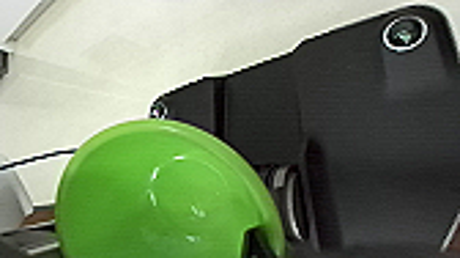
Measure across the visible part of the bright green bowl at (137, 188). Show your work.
Real span ≈ 12.3 cm
Endpoints: (58, 188), (264, 188)
Span in pixels = 264 - 58 = 206 px
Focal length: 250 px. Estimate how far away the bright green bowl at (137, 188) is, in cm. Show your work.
Distance from the camera = focal length × real span / span in pixels = 250 × 12.3 / 206 = 14.9 cm
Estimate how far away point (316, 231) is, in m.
0.358
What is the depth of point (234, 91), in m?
0.605
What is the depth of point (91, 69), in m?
1.202
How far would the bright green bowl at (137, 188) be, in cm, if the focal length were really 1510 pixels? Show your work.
Distance from the camera = focal length × real span / span in pixels = 1510 × 12.3 / 206 = 90.2 cm
